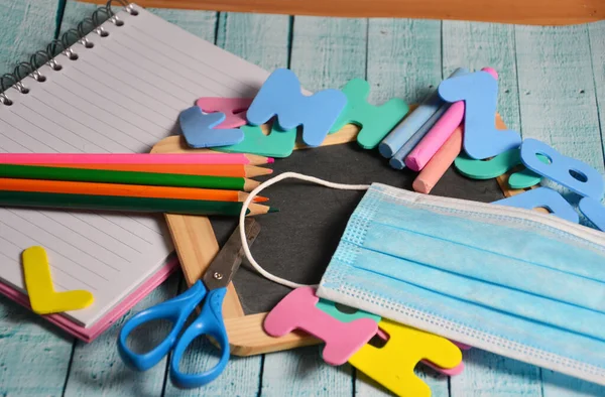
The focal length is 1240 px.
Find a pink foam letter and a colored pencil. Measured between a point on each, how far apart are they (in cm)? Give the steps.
Pink foam letter: pixel (319, 325), depth: about 80.9 cm
Colored pencil: pixel (180, 169), depth: about 88.6 cm
Gap across the image: about 14.2 cm
Depth gap = 88.6 - 80.9 = 7.7 cm
Total distance = sqrt(gap across the image^2 + depth gap^2) = sqrt(14.2^2 + 7.7^2) = 16.2 cm
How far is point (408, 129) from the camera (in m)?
0.92
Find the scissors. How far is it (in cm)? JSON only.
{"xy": [185, 310], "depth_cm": 81.3}
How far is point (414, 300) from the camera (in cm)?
81.9
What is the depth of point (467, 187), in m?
0.91
